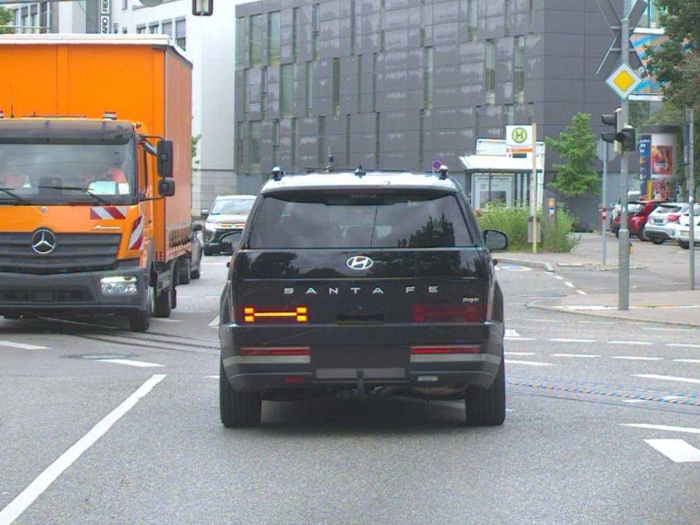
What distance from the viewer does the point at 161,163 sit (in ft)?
96.0

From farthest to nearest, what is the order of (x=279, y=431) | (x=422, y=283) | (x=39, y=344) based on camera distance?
1. (x=39, y=344)
2. (x=279, y=431)
3. (x=422, y=283)

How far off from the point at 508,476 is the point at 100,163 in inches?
673

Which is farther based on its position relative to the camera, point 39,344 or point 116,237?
point 116,237

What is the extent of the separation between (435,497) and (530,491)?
489mm

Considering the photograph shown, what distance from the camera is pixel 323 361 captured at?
14.1 meters

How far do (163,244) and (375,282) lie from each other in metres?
13.4

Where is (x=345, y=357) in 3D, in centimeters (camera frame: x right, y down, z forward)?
(-3, 58, 1433)

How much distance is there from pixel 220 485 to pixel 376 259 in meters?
2.29

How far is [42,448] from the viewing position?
14.6 metres

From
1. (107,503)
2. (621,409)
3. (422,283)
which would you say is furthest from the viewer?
(621,409)

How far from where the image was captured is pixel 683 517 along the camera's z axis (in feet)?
35.0

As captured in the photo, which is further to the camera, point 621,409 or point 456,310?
point 621,409

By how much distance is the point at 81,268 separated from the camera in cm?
2747

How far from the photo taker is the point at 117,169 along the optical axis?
28515 millimetres

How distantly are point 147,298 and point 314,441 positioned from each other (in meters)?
12.8

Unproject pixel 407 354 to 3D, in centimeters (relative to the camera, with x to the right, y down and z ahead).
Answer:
(35, 56, 1432)

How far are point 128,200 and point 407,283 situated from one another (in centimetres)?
1355

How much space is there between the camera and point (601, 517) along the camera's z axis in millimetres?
10775

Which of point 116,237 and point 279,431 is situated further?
point 116,237

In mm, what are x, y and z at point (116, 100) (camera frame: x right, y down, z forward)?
(-2916, -2008, 29335)

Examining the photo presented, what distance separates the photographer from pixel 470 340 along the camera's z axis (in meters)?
14.5

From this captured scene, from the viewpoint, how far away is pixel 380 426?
15990 millimetres
